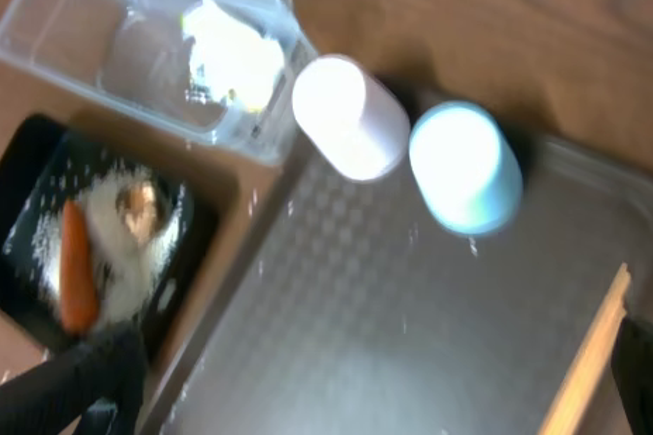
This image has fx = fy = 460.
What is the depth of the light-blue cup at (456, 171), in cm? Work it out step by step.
Real size ≈ 6.0 cm
Opposite edges: (420, 190), (509, 146)
Size in pixels = √((509 - 420)² + (190 - 146)²) = 99 px
Depth = focal length × real size / size in pixels = 460 × 6.0 / 99 = 27.9 cm
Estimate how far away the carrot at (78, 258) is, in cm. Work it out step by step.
Real size ≈ 12.5 cm
Opposite edges: (78, 209), (78, 332)
Size in pixels = 332 - 209 = 123 px
Depth = focal length × real size / size in pixels = 460 × 12.5 / 123 = 46.7 cm
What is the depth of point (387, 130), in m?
0.339
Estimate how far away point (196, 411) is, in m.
0.382
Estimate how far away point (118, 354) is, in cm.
8.1
